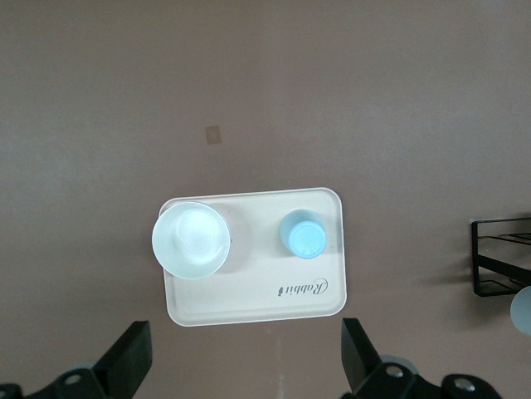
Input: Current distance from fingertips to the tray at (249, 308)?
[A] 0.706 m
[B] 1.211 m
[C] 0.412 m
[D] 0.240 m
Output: C
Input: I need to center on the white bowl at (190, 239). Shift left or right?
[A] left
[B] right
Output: A
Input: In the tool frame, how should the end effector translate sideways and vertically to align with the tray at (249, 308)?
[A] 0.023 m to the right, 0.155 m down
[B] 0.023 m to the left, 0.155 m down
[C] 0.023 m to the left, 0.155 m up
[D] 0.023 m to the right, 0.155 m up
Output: B
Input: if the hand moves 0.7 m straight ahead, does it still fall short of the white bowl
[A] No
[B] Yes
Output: A
